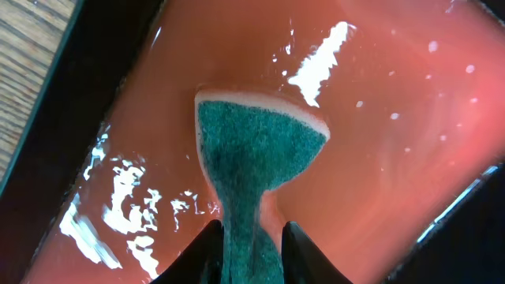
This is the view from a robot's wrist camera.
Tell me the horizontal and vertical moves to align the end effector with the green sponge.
0.004 metres to the right, 0.021 metres up
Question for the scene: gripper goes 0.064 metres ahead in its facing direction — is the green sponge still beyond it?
no
